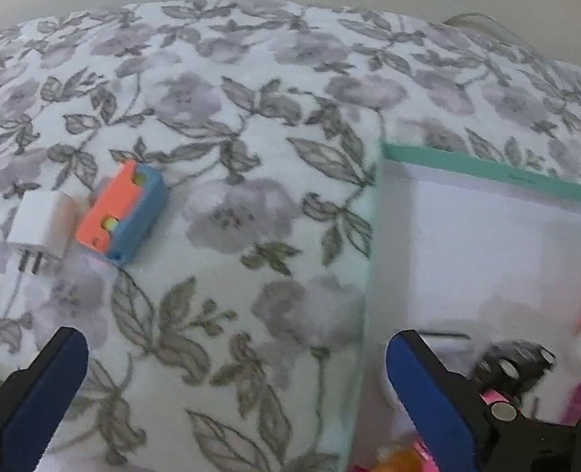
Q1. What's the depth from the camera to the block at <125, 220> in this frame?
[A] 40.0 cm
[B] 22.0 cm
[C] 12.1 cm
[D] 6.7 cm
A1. B

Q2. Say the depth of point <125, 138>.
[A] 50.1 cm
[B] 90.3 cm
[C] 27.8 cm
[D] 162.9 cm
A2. C

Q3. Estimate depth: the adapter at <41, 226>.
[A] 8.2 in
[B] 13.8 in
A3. A

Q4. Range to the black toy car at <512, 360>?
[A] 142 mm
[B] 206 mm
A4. A

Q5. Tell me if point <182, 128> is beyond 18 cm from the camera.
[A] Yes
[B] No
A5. A

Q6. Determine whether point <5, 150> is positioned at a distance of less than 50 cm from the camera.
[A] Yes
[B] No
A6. A

